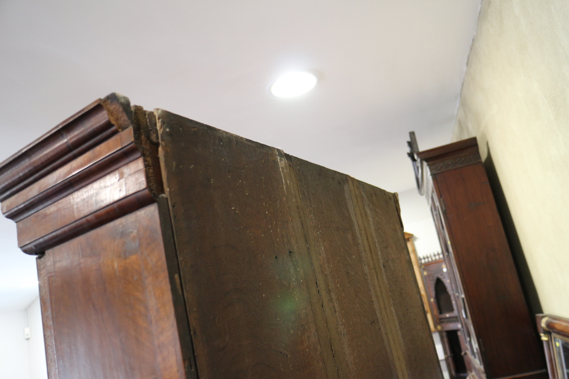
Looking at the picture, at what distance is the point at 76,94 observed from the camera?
191 cm

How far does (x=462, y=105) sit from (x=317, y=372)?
2.58 metres

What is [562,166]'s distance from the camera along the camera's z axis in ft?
4.61

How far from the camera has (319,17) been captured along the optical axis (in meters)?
1.68

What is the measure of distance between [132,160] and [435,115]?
2.94 metres

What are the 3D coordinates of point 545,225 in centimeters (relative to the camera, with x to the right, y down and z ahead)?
(112, 15, 175)

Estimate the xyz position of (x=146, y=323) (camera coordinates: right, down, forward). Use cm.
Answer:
(-18, 17, 53)

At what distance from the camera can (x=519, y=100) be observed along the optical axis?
165 cm

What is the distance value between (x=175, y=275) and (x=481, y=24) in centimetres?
197

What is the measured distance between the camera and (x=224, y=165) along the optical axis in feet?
2.22

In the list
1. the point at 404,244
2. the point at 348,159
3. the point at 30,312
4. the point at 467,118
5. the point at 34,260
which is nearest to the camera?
the point at 404,244

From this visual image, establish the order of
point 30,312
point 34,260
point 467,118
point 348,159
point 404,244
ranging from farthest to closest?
point 30,312
point 34,260
point 348,159
point 467,118
point 404,244

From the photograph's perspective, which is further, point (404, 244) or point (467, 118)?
point (467, 118)

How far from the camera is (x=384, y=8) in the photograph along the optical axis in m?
1.72

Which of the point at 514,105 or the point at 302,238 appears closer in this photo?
the point at 302,238

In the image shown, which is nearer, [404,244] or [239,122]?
[404,244]

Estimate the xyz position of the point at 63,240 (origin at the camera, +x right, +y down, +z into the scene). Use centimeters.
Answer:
(-35, 8, 64)

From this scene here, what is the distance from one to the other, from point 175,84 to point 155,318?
1662 millimetres

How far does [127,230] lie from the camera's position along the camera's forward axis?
0.56 meters

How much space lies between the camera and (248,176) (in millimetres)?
730

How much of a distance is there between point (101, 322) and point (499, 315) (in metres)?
2.36

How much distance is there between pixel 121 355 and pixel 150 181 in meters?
0.24

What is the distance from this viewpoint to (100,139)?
0.55 meters
